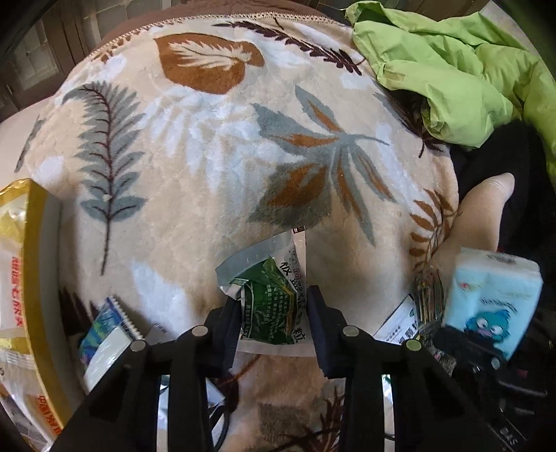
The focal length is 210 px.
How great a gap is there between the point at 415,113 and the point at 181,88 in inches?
11.64

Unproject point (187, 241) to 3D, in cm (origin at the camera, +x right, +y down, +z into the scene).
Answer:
(-5.6, 0.4, 12.6)

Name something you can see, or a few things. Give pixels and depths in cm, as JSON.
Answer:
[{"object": "blanket", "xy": [208, 194], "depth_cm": 13.4}]

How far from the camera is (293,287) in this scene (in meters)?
0.118

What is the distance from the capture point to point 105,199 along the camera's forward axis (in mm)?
118

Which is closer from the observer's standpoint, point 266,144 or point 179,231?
point 179,231

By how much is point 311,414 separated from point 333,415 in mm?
22

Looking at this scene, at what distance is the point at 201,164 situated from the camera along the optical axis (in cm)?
13.7

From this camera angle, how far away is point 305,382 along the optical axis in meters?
0.129

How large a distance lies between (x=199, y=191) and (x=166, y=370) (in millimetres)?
108

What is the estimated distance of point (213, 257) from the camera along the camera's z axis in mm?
128

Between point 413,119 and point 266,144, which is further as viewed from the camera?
point 413,119

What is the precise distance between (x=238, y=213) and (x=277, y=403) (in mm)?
138

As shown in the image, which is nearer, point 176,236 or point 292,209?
point 176,236

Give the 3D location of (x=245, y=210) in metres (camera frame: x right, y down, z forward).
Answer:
(-0.020, -0.016, 0.137)

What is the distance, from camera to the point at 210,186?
0.135 meters

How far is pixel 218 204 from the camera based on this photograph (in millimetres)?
134

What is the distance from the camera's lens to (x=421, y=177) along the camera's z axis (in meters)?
0.201
